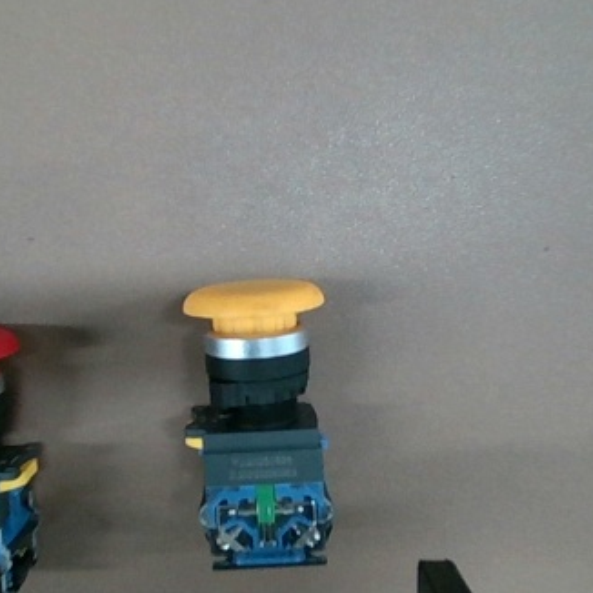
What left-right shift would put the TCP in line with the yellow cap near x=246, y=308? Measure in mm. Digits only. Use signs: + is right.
+8
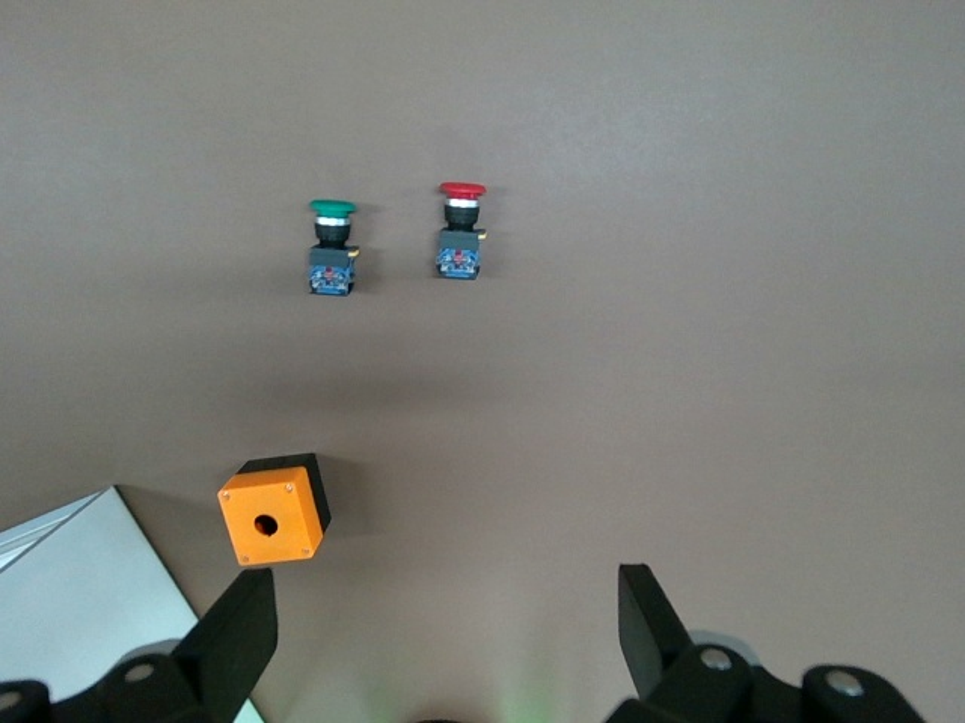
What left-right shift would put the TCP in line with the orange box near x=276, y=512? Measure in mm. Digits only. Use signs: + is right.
-173
